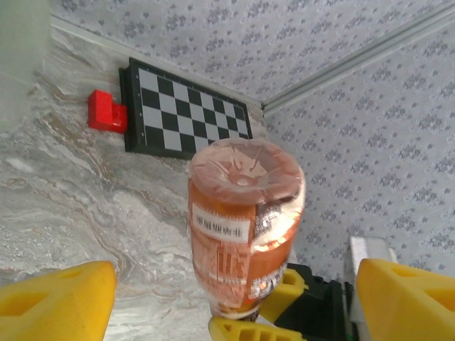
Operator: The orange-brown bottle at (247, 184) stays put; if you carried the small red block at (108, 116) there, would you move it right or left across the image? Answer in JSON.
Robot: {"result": "right"}
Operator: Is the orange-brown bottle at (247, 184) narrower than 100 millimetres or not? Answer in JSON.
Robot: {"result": true}
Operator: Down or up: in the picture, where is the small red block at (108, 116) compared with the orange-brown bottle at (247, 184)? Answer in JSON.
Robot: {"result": "up"}
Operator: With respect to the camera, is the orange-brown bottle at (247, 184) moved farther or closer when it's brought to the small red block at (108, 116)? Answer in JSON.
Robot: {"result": "farther"}
